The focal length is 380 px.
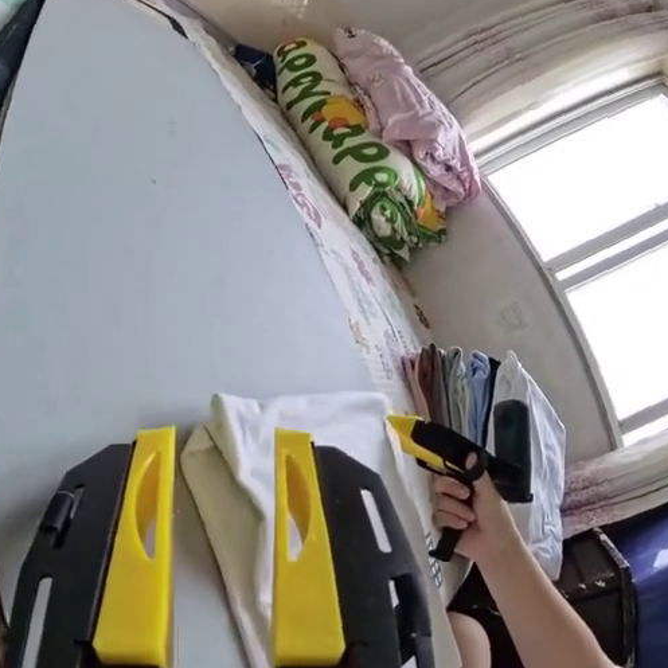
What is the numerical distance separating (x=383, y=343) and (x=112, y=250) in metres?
0.915

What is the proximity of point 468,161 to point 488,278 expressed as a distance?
69.9 cm

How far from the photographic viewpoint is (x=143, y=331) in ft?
1.009

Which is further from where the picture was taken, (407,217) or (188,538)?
(407,217)

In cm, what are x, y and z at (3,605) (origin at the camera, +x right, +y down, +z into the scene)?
(-16.5, 13.6, 10.7)

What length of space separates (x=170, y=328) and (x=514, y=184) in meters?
3.183

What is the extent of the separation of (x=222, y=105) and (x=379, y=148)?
107.8cm

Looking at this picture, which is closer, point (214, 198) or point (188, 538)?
point (188, 538)

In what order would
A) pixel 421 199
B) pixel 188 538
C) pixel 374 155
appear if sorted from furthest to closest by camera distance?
pixel 421 199, pixel 374 155, pixel 188 538

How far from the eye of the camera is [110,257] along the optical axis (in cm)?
31.7

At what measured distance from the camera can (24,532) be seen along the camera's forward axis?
141 millimetres

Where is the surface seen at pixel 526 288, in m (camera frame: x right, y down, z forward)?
(1.172, -0.315, 2.245)

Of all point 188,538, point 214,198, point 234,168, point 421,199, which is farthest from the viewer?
point 421,199

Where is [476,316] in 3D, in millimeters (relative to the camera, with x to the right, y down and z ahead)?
(894, -134, 2379)

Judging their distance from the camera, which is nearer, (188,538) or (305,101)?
(188,538)

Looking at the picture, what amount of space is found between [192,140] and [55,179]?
40.7 centimetres

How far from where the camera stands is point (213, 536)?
0.842 feet

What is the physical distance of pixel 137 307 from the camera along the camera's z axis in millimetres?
317

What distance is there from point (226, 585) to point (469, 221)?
8.484ft

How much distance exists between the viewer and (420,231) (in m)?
2.349

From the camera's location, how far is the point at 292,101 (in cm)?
213.2

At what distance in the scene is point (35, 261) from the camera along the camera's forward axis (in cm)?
24.0

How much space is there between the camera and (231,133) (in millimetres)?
888
